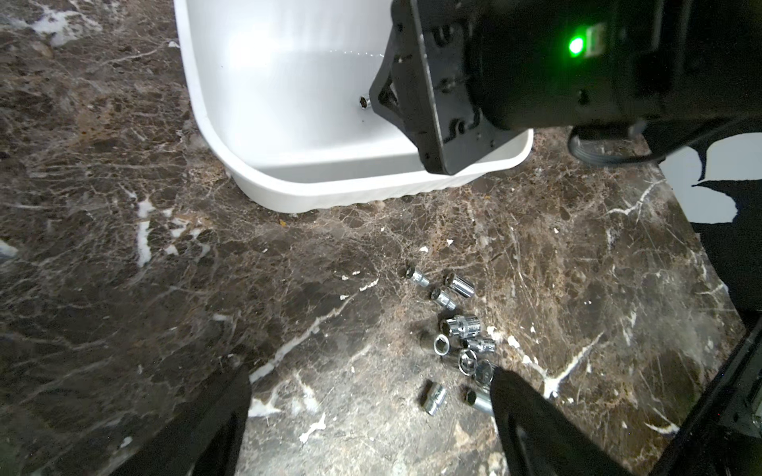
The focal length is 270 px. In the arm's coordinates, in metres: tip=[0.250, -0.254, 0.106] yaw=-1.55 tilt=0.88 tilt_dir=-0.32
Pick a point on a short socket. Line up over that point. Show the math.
Short socket: at (456, 283)
Where the gripper would land: (323, 360)
Gap right in the image ≈ 0.107 m
Gap up in the image ≈ 0.052 m
Image right, in the arm's axes = (cos(yaw), sin(yaw)) = (cos(-1.55), sin(-1.55)) = (0.021, -1.000)
Image up, in the arm's axes = (-sin(yaw), cos(yaw)) = (1.000, 0.021)
Move = gap right × image right + gap up × image up = 0.107 × (0.021, -1.000) + 0.052 × (1.000, 0.021) = (0.054, -0.106) m
Target = tip + move = (0.250, -0.254) + (0.054, -0.106) = (0.304, -0.360) m
Distance to move = √(0.054² + (-0.106)²) = 0.119 m
Lined up already (within 0.02 m)? 0.119 ≥ 0.02, so no
